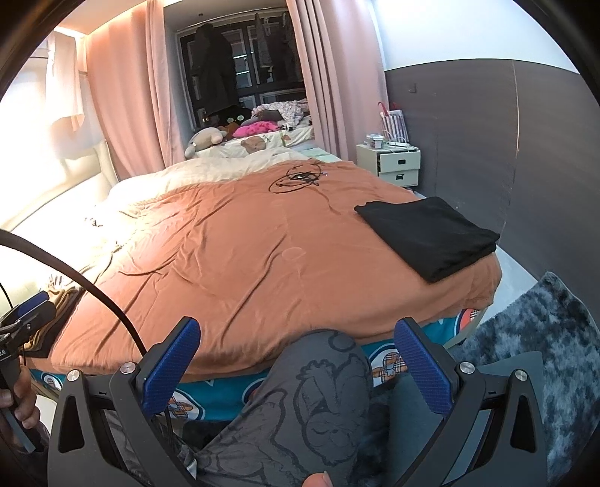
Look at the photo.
If you stretched a string from pixel <323, 76> straight to pixel <457, 135>, how long would it be? Report lengths in m. 1.26 metres
Please tell me the depth of pixel <196, 116> as seen from the camera. Report lengths in m. 2.06 metres
Depth to pixel <429, 132>, please. Report lengths in m. 1.45 metres
Does pixel <457, 135> fall at a range of less than 0.6 metres from the camera? Return a boolean. false
Under 0.8 metres from the camera, pixel <359, 123>? Return a boolean. false
How far is pixel <323, 76> from where the picture was taken? Report lengths in m. 1.69 metres
need distance pixel <340, 138> to pixel <429, 132>
Report lengths in m. 0.86 metres
From where this photo was taken, how far away is pixel <330, 153>? Report lengths in m. 2.05 metres
